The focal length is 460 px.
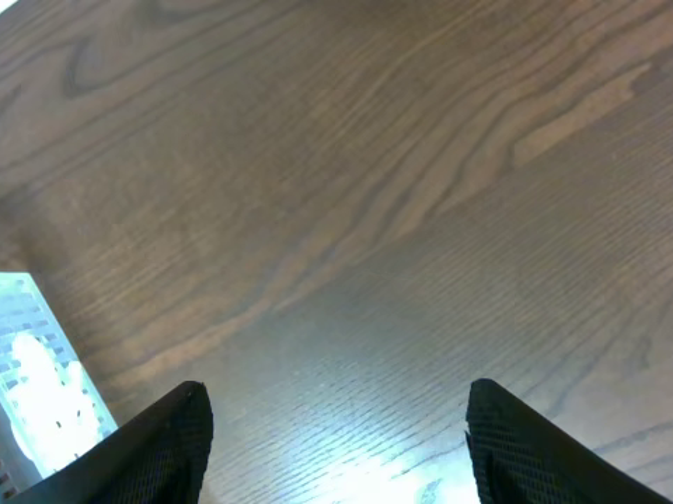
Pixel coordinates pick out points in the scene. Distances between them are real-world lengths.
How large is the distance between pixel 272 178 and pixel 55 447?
9.94 inches

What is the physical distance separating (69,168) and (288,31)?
0.222m

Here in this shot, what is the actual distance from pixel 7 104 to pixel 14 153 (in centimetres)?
4.4

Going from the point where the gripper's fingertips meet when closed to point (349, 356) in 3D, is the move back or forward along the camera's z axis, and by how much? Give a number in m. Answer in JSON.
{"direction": "forward", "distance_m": 0.273}

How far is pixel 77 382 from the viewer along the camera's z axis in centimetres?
37.7

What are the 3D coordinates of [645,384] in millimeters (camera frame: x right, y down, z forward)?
(233, 100, 343)

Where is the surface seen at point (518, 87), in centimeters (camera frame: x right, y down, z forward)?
(13.9, -12.6, 34.7)

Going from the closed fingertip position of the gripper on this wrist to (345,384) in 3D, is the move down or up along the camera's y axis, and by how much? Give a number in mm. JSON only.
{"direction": "down", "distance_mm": 73}

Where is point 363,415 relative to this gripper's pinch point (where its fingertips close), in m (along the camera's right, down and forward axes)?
(0.023, 0.097, 0.273)

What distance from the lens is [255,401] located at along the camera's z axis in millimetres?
378

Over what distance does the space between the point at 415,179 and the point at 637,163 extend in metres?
0.164

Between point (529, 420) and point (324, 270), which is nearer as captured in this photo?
point (529, 420)

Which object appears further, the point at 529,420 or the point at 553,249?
the point at 553,249

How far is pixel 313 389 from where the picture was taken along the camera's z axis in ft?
1.220

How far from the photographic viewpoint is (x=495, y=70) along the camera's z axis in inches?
13.70

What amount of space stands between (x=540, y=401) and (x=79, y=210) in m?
0.412

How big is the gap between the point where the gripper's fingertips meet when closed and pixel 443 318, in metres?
0.278

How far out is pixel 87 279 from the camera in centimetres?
39.1

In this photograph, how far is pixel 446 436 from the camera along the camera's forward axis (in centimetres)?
36.1

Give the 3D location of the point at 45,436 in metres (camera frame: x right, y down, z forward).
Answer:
(-0.204, 0.129, 0.314)

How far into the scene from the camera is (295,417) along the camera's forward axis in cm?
37.4

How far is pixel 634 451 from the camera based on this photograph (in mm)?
345

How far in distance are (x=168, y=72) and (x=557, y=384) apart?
0.401m

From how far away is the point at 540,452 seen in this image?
64 millimetres
